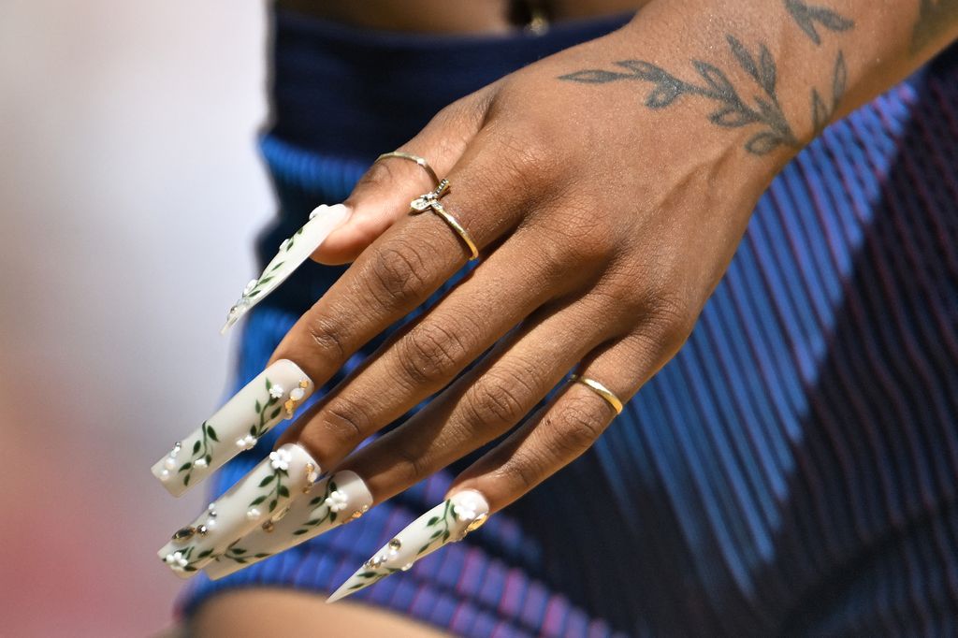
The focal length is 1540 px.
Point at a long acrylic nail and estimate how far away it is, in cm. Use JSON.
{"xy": [299, 522], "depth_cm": 37.4}
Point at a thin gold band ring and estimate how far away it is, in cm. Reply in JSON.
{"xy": [444, 214], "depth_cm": 35.1}
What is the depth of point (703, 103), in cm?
37.5
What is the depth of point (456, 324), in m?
0.353
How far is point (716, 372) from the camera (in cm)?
47.0
